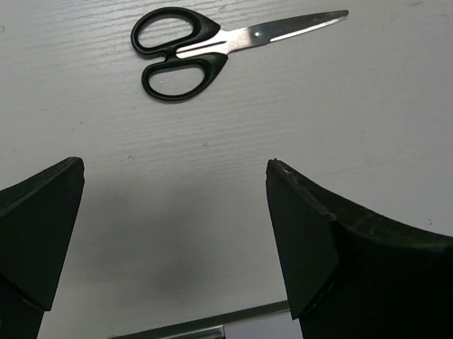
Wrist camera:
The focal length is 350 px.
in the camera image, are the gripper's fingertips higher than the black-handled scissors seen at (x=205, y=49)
No

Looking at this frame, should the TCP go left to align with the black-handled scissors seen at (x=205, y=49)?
No

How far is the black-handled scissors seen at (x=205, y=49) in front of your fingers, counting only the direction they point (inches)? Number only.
4.7

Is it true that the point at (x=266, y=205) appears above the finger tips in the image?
No

